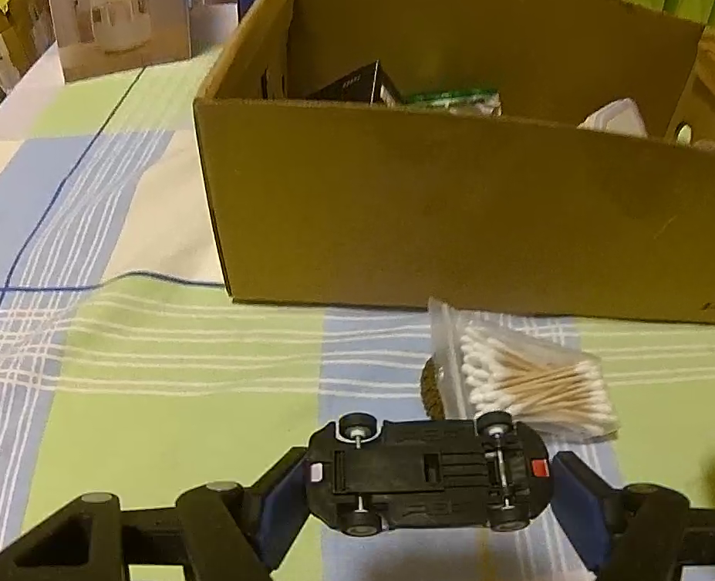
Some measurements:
Looking through the camera, the black toy car at pixel column 431, row 486 is about 13.7 centimeters away.
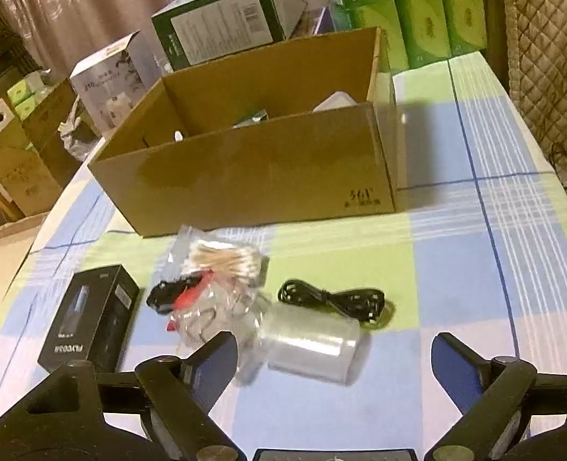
Looking through the camera, the open cardboard box at pixel column 261, row 172 is about 39.2 centimeters away.
